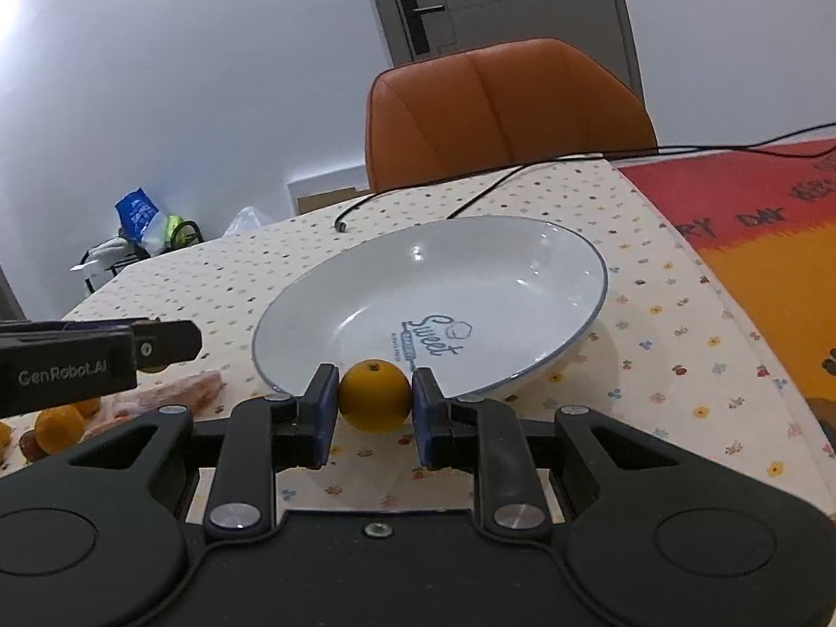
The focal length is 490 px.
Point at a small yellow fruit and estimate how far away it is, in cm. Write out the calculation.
Location: (373, 399)
Edge pixels: (374, 359), (374, 432)
Apparent span = 432 - 359 = 73 px
Real span ~ 2.1 cm
Depth = focal length * real span / apparent span = 490 * 2.1 / 73 = 14.1 cm
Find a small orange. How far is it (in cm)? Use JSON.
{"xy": [59, 425], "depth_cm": 25.9}
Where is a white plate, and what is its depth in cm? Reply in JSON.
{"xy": [478, 299], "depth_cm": 31.1}
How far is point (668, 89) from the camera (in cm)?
127.6
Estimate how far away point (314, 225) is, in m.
0.578
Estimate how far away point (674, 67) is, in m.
1.180
